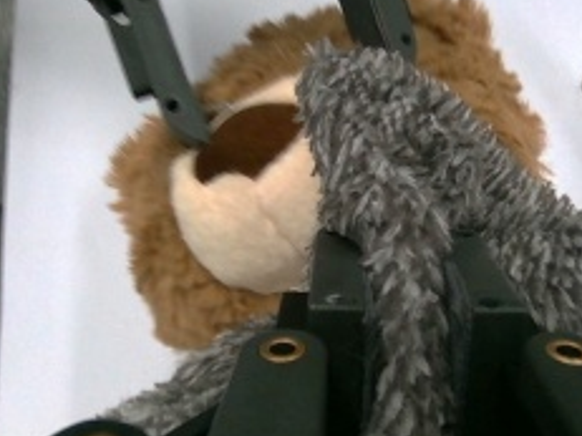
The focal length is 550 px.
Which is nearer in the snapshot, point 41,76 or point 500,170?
point 500,170

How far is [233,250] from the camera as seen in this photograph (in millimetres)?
149

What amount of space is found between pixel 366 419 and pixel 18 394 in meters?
0.172

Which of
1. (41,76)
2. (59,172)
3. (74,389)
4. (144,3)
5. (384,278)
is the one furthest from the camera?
(41,76)

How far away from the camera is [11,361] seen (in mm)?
211

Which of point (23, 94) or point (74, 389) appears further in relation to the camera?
point (23, 94)

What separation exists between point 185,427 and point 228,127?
103 millimetres

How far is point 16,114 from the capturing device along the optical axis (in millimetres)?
277

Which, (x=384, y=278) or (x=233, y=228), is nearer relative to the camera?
(x=384, y=278)

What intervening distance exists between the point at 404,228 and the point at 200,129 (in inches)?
2.62

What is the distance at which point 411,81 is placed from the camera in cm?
11.9

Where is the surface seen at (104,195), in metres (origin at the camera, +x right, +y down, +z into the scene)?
(-0.082, -0.010, 0.253)

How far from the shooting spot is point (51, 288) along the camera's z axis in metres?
0.228

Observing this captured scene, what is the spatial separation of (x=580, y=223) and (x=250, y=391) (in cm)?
6.5

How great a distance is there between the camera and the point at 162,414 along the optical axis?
83mm

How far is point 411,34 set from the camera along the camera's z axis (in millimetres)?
148

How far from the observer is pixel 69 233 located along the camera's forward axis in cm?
24.2

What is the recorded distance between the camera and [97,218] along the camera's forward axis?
0.809ft

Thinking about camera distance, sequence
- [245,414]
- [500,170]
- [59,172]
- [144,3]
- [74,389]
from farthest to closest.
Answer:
[59,172] > [74,389] > [144,3] > [500,170] > [245,414]

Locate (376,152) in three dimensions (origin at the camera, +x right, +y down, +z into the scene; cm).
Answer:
(1.5, -1.1, 9.5)

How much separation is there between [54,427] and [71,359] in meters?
0.025

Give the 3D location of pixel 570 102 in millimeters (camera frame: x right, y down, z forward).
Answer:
(156, -65, 293)

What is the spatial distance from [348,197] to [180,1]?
27.8 cm
